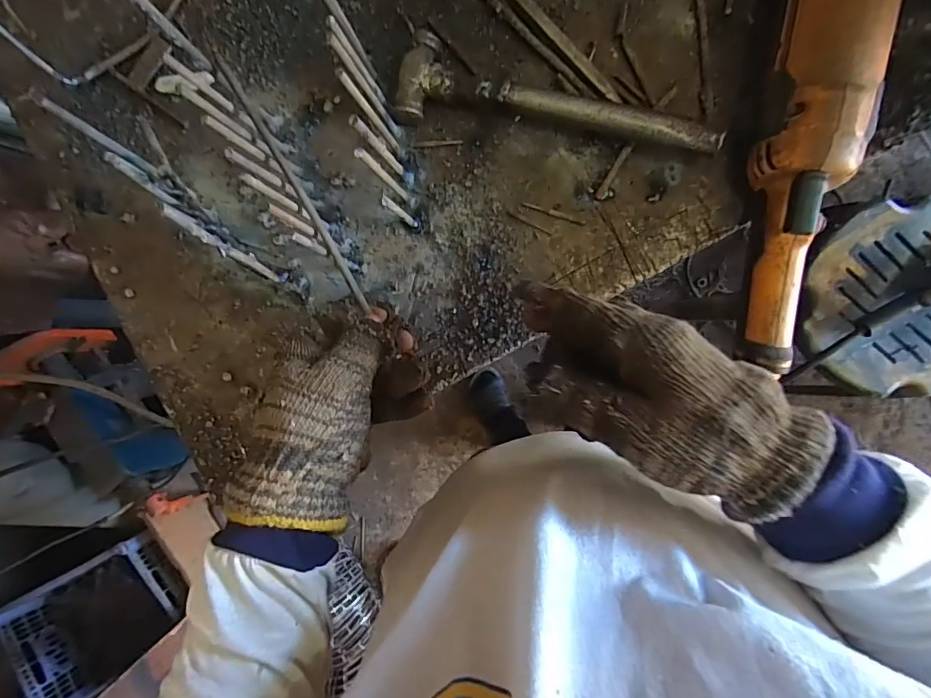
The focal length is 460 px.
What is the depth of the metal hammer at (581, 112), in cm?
34.0
